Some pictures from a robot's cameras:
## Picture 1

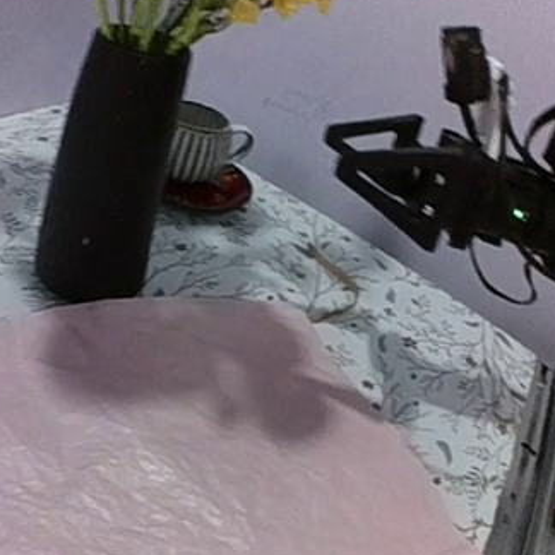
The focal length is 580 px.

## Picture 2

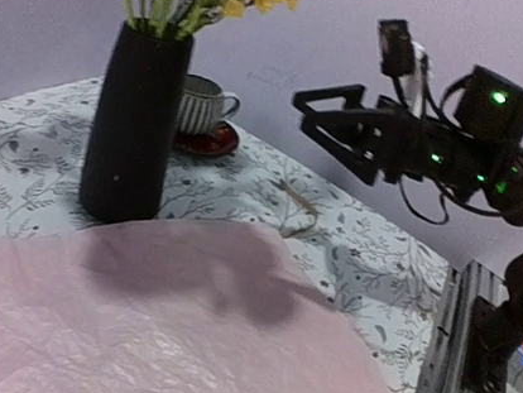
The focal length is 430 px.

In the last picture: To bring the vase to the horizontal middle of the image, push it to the right.
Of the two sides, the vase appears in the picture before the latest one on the left.
